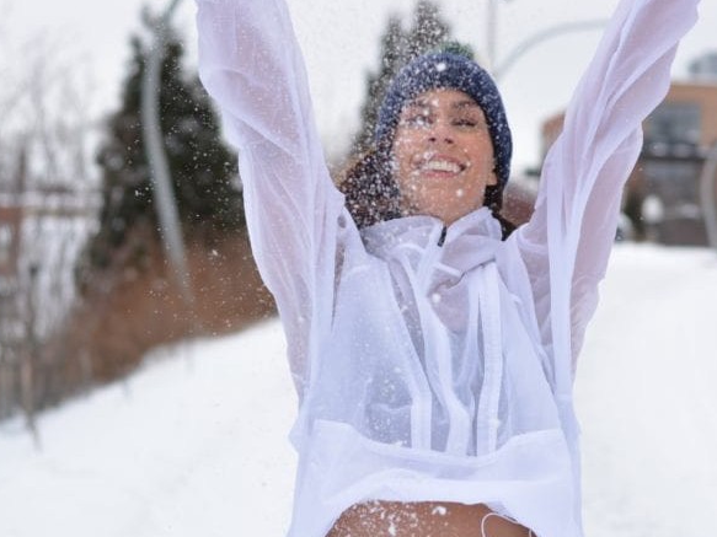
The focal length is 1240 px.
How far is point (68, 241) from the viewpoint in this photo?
9.74m

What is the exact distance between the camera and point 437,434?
180 centimetres

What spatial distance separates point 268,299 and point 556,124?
65 centimetres

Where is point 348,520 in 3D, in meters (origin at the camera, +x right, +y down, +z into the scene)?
(-0.01, 0.38, 1.86)

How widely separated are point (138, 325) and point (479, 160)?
944 cm

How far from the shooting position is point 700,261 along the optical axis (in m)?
29.1

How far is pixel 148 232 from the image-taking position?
38.1 feet

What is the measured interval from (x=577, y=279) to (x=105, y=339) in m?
9.32

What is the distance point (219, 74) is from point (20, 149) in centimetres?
748

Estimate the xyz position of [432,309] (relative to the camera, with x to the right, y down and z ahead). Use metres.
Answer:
(0.11, 0.06, 1.91)

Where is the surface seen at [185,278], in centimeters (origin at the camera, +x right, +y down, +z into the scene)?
(-106, 6, 766)

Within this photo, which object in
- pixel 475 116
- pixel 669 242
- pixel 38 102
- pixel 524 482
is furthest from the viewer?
pixel 669 242

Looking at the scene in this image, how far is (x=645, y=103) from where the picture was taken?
6.31 feet

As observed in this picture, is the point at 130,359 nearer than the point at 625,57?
No

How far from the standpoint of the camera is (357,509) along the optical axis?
185 cm

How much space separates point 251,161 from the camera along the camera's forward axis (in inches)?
74.8

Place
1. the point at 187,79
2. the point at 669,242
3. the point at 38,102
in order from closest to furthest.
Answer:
the point at 187,79 < the point at 38,102 < the point at 669,242

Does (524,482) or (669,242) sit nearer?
(524,482)

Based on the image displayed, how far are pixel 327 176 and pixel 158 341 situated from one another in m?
9.85

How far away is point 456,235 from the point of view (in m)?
2.02

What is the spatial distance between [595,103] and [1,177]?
7555 millimetres

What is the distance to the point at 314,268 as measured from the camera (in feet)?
6.29

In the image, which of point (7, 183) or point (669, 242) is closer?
point (7, 183)
